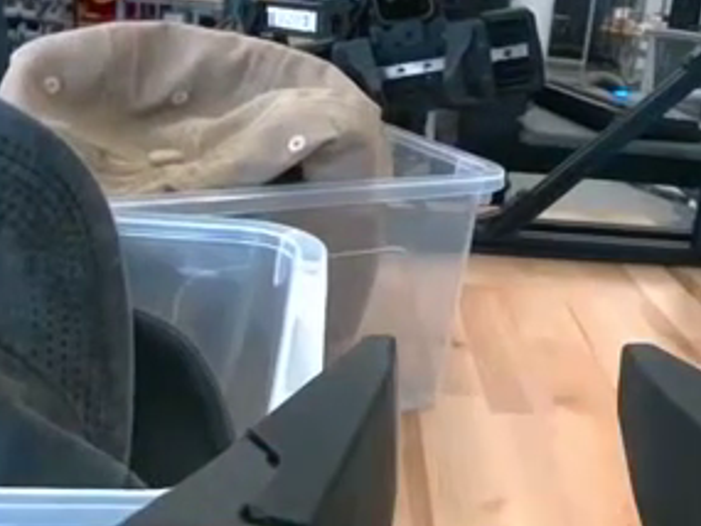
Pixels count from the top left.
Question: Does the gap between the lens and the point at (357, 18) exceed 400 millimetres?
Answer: Yes

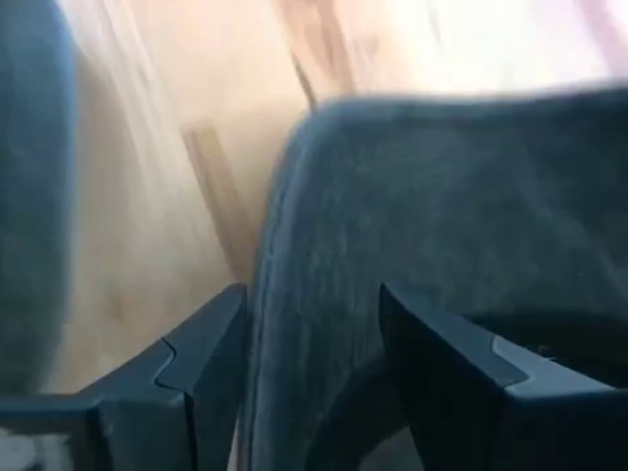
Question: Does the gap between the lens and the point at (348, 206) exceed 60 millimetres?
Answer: Yes

